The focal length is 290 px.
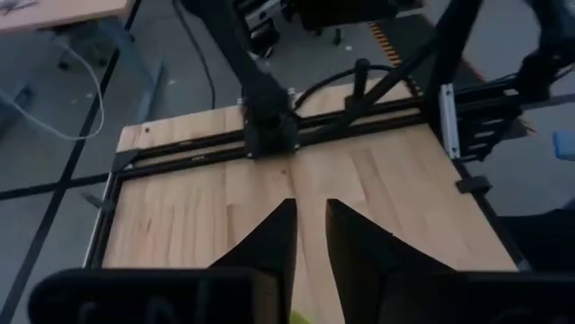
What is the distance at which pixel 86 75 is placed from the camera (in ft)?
9.23

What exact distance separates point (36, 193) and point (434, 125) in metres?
2.48

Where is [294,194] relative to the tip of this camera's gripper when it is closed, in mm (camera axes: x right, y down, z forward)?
(0, 43, 498)

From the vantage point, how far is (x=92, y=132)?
7.499ft

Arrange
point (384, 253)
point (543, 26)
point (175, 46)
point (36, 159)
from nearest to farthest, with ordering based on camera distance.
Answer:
point (384, 253)
point (543, 26)
point (36, 159)
point (175, 46)

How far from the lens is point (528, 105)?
0.68 metres

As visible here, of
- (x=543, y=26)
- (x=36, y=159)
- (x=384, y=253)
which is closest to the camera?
(x=384, y=253)

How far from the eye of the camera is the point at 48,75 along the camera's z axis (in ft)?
9.51

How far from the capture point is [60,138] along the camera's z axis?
7.575ft

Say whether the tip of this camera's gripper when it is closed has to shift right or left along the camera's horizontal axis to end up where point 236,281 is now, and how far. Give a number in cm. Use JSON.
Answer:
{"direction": "left", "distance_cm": 1.7}

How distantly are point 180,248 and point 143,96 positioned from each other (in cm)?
208.5

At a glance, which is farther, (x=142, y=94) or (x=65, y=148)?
(x=142, y=94)

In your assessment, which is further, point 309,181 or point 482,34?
point 482,34

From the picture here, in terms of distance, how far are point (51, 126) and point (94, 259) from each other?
2469 mm

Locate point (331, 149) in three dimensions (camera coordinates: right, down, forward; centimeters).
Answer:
(9.5, -3.5, 66.8)

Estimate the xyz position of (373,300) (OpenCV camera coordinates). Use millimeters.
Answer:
(18, 29, 63)

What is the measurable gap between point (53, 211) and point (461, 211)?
7.497 feet

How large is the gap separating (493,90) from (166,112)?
2.18 meters

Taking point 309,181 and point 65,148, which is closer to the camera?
point 309,181

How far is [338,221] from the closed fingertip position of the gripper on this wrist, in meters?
0.02

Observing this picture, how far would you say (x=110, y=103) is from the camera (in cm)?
249.2

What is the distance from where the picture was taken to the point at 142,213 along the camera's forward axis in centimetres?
63.3

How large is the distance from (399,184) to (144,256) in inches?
20.79

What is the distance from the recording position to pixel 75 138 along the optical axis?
2.27 metres

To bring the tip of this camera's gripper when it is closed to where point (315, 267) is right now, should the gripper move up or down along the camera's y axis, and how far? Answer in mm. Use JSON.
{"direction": "down", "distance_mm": 159}

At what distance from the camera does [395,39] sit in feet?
7.60

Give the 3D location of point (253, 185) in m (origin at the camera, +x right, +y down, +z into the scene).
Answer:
(-0.078, 0.045, 0.637)
